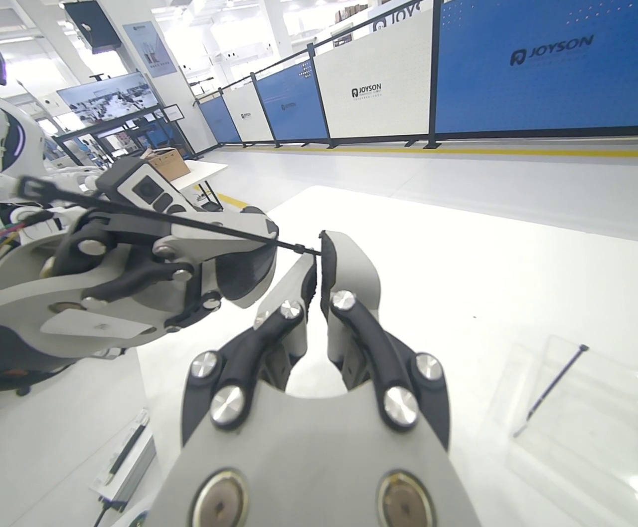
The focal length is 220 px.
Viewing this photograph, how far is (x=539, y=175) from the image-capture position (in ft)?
4.745

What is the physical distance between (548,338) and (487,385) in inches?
3.53

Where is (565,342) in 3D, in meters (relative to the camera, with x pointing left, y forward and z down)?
(-0.245, 0.237, 0.102)

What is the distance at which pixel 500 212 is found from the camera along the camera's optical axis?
131.1cm

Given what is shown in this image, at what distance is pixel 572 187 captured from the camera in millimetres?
1299

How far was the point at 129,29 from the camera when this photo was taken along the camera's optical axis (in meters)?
3.032

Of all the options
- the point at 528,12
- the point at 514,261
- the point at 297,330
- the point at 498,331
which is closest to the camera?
the point at 297,330

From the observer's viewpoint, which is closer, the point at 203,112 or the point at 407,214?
the point at 407,214

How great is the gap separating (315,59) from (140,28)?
2928 millimetres

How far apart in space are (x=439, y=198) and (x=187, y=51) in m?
4.916

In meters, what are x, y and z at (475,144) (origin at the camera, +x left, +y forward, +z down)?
(-1.211, 1.906, -0.875)

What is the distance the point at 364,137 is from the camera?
255.7 centimetres

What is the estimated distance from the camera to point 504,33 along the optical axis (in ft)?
4.666

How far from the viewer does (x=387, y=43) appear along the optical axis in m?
1.851

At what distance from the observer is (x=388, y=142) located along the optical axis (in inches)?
96.42

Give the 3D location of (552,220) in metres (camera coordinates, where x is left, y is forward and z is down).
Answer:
(-1.147, 1.174, -0.137)

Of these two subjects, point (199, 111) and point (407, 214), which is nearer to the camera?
point (407, 214)

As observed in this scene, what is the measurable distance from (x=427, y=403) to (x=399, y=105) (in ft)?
8.273

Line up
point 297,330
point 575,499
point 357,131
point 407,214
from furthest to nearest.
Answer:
point 357,131, point 407,214, point 575,499, point 297,330

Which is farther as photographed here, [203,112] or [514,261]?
[203,112]

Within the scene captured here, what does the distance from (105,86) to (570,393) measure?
16.401ft

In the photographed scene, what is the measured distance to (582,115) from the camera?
1.430m

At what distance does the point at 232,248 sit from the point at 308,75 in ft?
9.968
